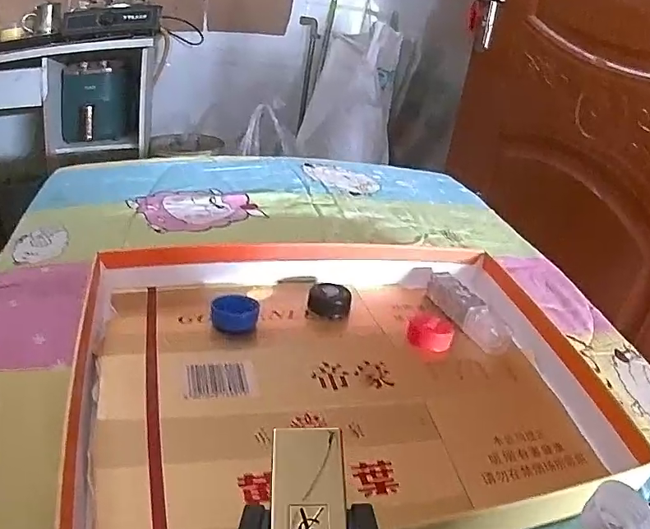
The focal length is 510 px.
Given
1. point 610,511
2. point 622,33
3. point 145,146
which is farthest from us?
point 145,146

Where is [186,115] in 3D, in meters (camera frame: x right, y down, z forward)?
(-0.551, -0.635, 1.976)

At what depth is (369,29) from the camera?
1.449 meters

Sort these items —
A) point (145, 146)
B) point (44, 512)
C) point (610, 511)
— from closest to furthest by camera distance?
point (610, 511) < point (44, 512) < point (145, 146)

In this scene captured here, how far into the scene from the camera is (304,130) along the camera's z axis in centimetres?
166.5

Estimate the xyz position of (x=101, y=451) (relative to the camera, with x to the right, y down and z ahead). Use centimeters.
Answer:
(-10.6, 8.3, 20.8)

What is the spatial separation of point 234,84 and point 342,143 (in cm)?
73.1

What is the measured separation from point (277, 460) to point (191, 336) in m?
0.190

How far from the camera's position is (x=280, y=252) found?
36.0 cm

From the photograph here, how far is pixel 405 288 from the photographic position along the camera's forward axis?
396mm

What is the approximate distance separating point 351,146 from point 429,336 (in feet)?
4.112

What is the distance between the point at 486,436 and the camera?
26.2cm

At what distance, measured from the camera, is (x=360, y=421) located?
0.254m

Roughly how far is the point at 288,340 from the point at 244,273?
0.249ft

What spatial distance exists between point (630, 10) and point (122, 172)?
777 millimetres

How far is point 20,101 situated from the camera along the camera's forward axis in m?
1.368

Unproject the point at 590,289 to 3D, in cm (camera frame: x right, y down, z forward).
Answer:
(43.3, 2.0, 75.0)

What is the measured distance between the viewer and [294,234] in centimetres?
45.3

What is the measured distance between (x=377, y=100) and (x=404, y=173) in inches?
33.52

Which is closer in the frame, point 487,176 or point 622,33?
point 622,33

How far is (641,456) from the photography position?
234 mm

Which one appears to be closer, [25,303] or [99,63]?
[25,303]

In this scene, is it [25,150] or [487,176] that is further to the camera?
[25,150]
